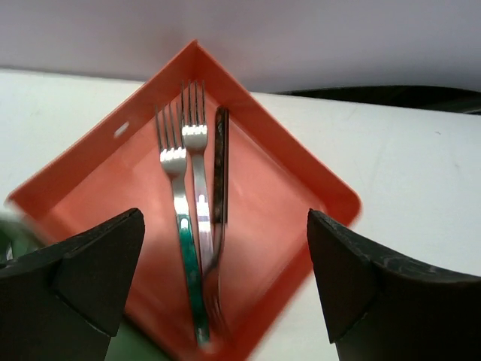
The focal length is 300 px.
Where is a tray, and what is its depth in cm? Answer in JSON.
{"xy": [110, 173], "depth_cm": 27.1}
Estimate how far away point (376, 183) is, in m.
0.321
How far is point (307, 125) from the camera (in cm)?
32.0
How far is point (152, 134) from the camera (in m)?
0.284
